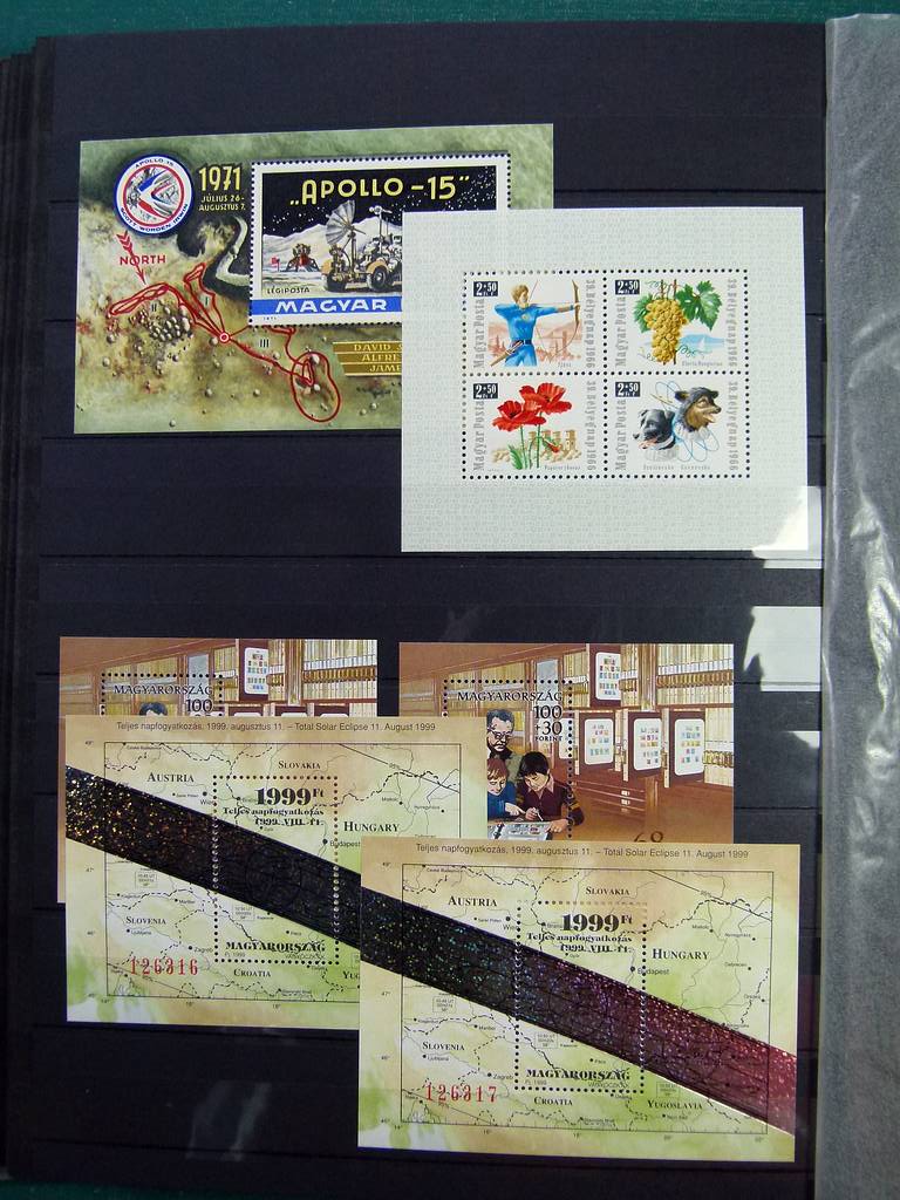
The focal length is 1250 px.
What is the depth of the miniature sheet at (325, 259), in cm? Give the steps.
Edges: (79, 211), (553, 205)
Physical span ≈ 11.7 cm
Span in pixels = √((553 - 79)² + (211 - 205)²) = 474 px
Depth = focal length × physical span / span in pixels = 1250 × 11.7 / 474 = 30.9 cm
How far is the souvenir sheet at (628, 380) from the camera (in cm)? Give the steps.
Edges: (401, 380), (806, 380)
Physical span ≈ 9.8 cm
Span in pixels = 806 - 401 = 405 px
Depth = focal length × physical span / span in pixels = 1250 × 9.8 / 405 = 30.2 cm
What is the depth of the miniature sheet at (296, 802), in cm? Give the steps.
Edges: (63, 838), (486, 836)
Physical span ≈ 10.3 cm
Span in pixels = √((486 - 63)² + (838 - 836)²) = 423 px
Depth = focal length × physical span / span in pixels = 1250 × 10.3 / 423 = 30.4 cm
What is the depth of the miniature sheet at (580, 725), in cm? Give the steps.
Edges: (399, 712), (734, 712)
Physical span ≈ 8.1 cm
Span in pixels = 734 - 399 = 335 px
Depth = focal length × physical span / span in pixels = 1250 × 8.1 / 335 = 30.2 cm
